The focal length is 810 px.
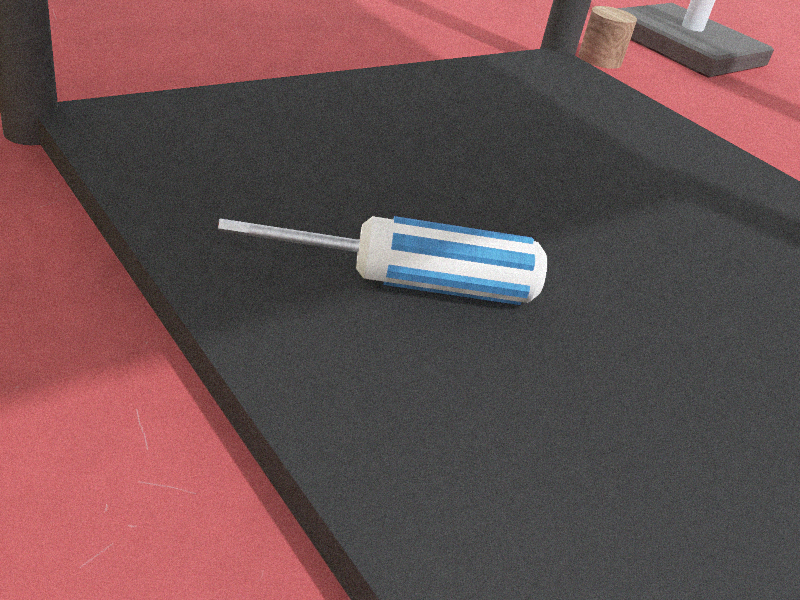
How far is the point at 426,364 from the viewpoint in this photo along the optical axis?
245mm

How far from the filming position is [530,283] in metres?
0.264

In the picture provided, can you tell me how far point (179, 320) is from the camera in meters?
0.244

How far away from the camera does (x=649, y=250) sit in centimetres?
32.1

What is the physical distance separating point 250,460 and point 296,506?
23mm

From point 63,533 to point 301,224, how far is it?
0.452 ft

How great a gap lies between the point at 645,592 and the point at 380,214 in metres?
0.168

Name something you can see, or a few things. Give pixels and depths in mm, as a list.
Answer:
- cylinder (607, 37): 508 mm

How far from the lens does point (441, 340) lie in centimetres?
25.5

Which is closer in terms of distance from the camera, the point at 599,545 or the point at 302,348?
the point at 599,545

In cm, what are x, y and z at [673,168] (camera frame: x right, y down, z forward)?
(13.0, -6.2, 38.5)

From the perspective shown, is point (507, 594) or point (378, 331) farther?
point (378, 331)

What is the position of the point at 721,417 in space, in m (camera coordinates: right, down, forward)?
(0.098, 0.036, 0.248)

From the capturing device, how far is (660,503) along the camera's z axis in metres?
0.216

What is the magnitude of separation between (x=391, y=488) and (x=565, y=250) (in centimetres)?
14.1

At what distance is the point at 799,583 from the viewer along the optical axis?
0.202 metres

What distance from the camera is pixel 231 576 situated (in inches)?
7.56

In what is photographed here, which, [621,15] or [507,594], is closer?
[507,594]
